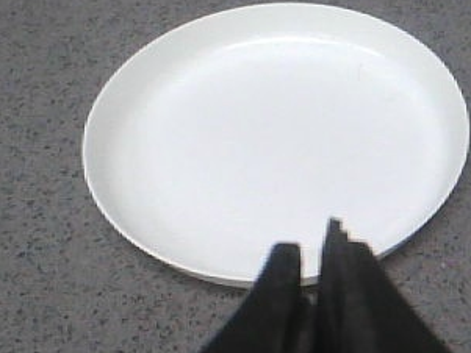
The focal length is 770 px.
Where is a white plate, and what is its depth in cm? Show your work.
Pixel: (262, 124)
Edge pixels: (85, 161), (468, 123)
Apparent span = √((468 − 85)² + (161 − 123)²) = 385 px
Physical span ≈ 17.9 cm
Distance = focal length × physical span ÷ apparent span = 770 × 17.9 ÷ 385 = 35.8 cm
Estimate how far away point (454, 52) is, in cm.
43.1
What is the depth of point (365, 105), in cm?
40.1
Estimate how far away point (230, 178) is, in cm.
37.0
